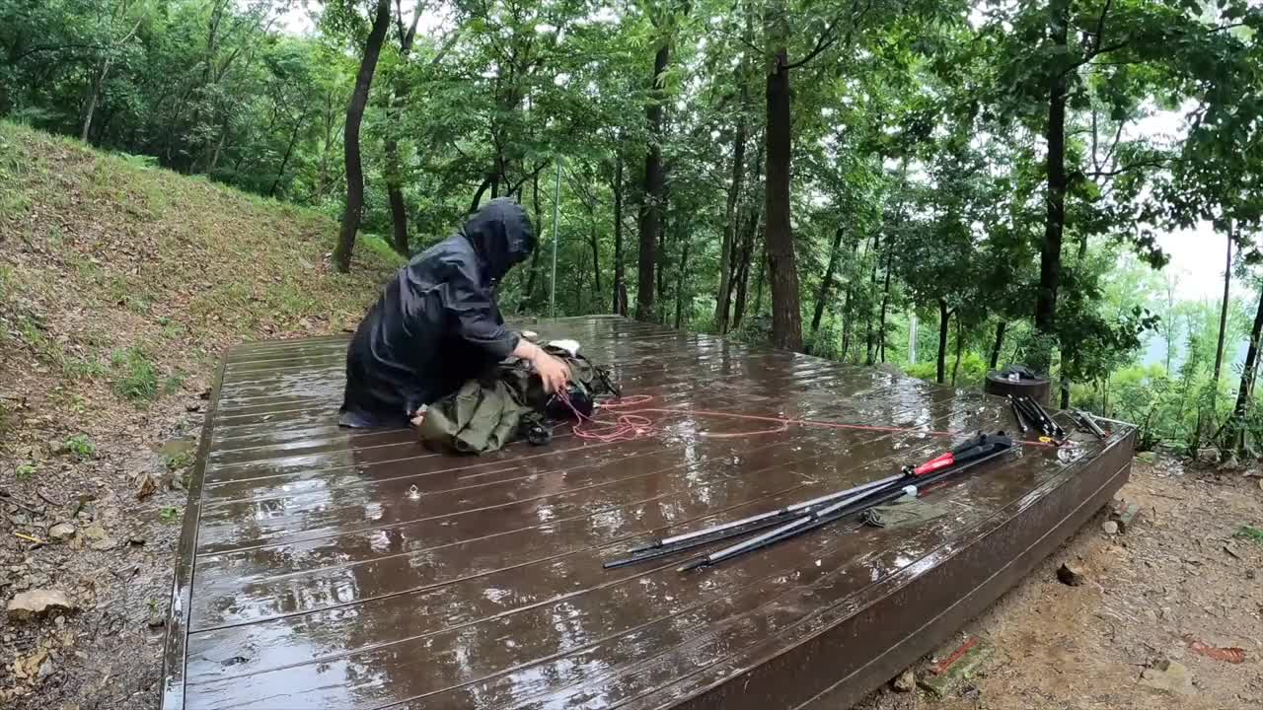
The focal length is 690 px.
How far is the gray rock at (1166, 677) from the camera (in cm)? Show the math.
Edge pixels: (1141, 674), (1193, 686)
Real span ≈ 16.8 cm
Span in pixels = √((1193 − 1141)² + (686 − 674)²) = 53 px
Depth = focal length × real span ÷ span in pixels = 690 × 16.8 ÷ 53 = 218.7 cm
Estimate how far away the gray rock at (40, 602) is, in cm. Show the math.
Edge pixels: (6, 612), (69, 598)
Real span ≈ 23.1 cm
Span in pixels = √((69 − 6)² + (612 − 598)²) = 65 px
Depth = focal length × real span ÷ span in pixels = 690 × 23.1 ÷ 65 = 245.2 cm
